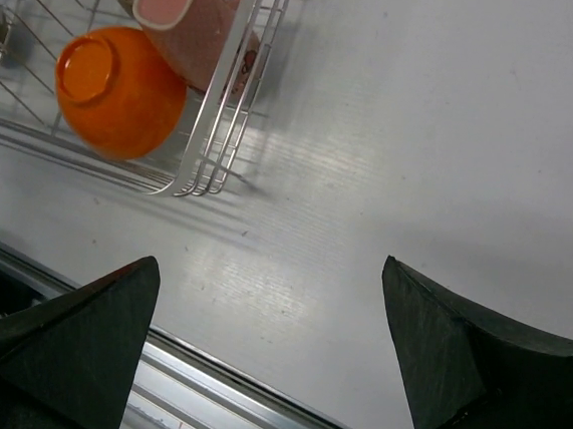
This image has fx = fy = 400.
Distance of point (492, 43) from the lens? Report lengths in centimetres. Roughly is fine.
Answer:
Its depth is about 30 centimetres.
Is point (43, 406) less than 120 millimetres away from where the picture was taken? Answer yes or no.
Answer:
yes
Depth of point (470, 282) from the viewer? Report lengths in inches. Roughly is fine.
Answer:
11 inches, roughly.
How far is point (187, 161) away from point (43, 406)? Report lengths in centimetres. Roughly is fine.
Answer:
Approximately 18 centimetres.
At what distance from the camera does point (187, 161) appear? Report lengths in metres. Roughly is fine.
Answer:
Its depth is about 0.24 metres.
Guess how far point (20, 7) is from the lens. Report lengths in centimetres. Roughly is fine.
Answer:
I'd say 45 centimetres.
